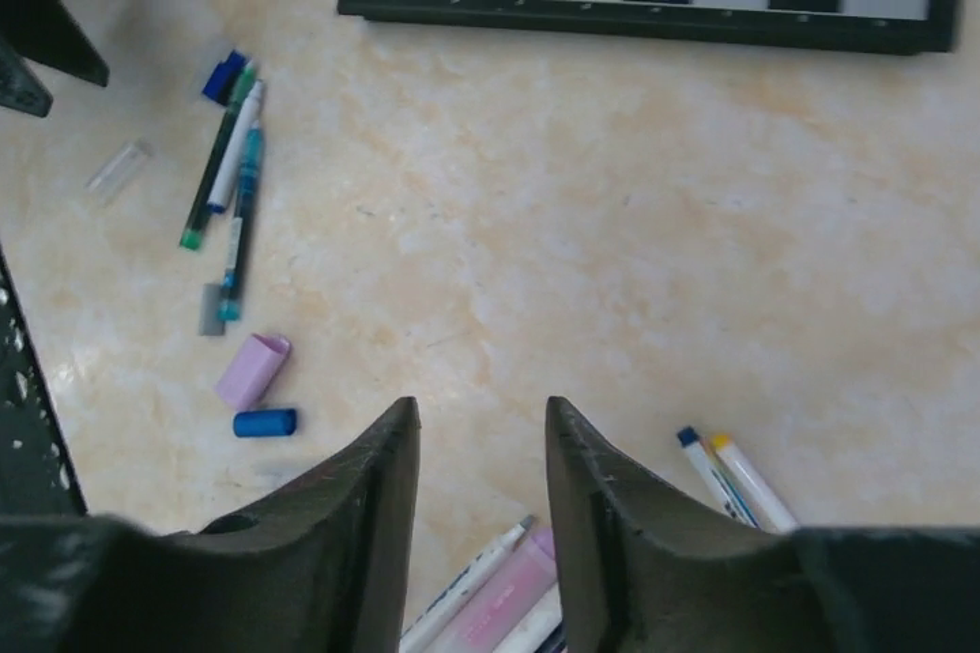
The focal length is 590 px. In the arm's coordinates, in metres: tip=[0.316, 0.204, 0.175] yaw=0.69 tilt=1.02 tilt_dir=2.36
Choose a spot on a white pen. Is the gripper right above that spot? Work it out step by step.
White pen: at (479, 570)
Going straight down, the gripper lands at: (536, 412)
Gap right in the image ≈ -0.028 m
Gap up in the image ≈ -0.078 m
Image right, in the arm's axes = (cos(yaw), sin(yaw)) = (cos(0.69), sin(0.69)) = (0.771, 0.637)
Image up, in the arm's axes = (-sin(yaw), cos(yaw)) = (-0.637, 0.771)
Move = gap right * image right + gap up * image up = -0.028 * (0.771, 0.637) + (-0.078) * (-0.637, 0.771) = (0.028, -0.078) m
Goal = tip + move = (0.316, 0.204) + (0.028, -0.078) = (0.344, 0.126) m
Length of the move = sqrt(0.028^2 + (-0.078)^2) = 0.083 m
Lined up (within 0.02 m)? 0.083 >= 0.02, so no
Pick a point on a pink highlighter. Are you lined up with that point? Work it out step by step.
Pink highlighter: at (524, 578)
Going straight down, the gripper lands at: (536, 412)
Gap right in the image ≈ -0.006 m
Gap up in the image ≈ -0.081 m
Image right, in the arm's axes = (cos(yaw), sin(yaw)) = (cos(0.69), sin(0.69)) = (0.771, 0.637)
Image up, in the arm's axes = (-sin(yaw), cos(yaw)) = (-0.637, 0.771)
Move = gap right * image right + gap up * image up = -0.006 * (0.771, 0.637) + (-0.081) * (-0.637, 0.771) = (0.047, -0.066) m
Goal = tip + move = (0.316, 0.204) + (0.047, -0.066) = (0.363, 0.138) m
Length of the move = sqrt(0.047^2 + (-0.066)^2) = 0.081 m
Lined up (within 0.02 m)? 0.081 >= 0.02, so no
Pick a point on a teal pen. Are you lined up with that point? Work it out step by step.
Teal pen: at (251, 159)
Going straight down, the gripper lands at: (536, 412)
Gap right in the image ≈ -0.168 m
Gap up in the image ≈ 0.147 m
Image right, in the arm's axes = (cos(yaw), sin(yaw)) = (cos(0.69), sin(0.69)) = (0.771, 0.637)
Image up, in the arm's axes = (-sin(yaw), cos(yaw)) = (-0.637, 0.771)
Move = gap right * image right + gap up * image up = -0.168 * (0.771, 0.637) + 0.147 * (-0.637, 0.771) = (-0.223, 0.006) m
Goal = tip + move = (0.316, 0.204) + (-0.223, 0.006) = (0.093, 0.210) m
Length of the move = sqrt((-0.223)^2 + 0.006^2) = 0.223 m
Lined up (within 0.02 m)? 0.223 >= 0.02, so no
